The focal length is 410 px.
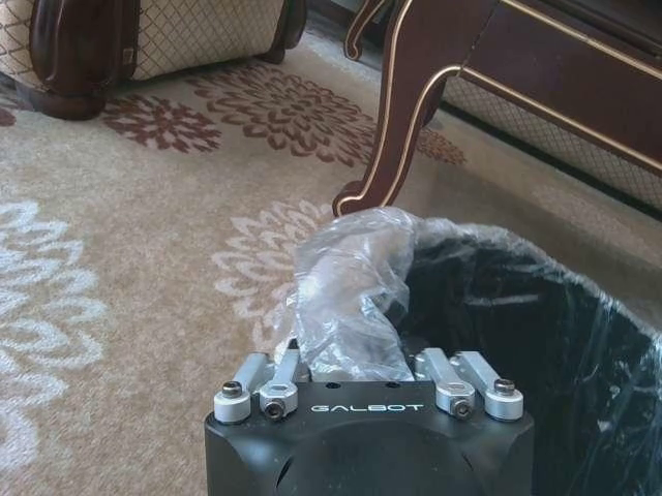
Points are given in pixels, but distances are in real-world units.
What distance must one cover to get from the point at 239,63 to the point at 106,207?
0.820 m

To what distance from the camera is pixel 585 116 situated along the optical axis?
0.550 m

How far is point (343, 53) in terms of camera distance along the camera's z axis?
1.863 m

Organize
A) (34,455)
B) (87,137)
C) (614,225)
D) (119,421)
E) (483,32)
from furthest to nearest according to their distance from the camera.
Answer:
(614,225), (87,137), (483,32), (119,421), (34,455)

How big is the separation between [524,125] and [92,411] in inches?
70.68

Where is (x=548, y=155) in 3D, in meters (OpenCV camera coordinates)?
(0.914, -0.418, 1.712)

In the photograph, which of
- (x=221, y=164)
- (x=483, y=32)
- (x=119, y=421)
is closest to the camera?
(x=119, y=421)

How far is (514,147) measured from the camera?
1.719m

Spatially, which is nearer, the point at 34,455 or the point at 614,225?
the point at 34,455

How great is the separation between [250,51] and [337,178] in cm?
53.5

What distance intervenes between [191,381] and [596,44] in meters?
0.620

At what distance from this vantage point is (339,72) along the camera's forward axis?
1.567 meters

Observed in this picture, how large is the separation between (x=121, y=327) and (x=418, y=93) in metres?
0.499

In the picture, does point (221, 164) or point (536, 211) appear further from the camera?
point (536, 211)

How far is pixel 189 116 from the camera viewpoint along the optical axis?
83.5 cm

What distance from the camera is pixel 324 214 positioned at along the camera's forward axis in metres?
0.742

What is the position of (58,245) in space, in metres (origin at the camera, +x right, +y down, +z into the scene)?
(-0.319, -0.010, 0.470)

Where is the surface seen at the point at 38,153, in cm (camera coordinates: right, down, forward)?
(-42.0, -14.4, 57.7)

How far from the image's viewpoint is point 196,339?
0.445 meters

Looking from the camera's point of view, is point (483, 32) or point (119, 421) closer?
point (119, 421)

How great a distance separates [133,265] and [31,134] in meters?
0.301

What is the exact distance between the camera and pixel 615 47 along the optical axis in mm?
501

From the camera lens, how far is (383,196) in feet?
2.276
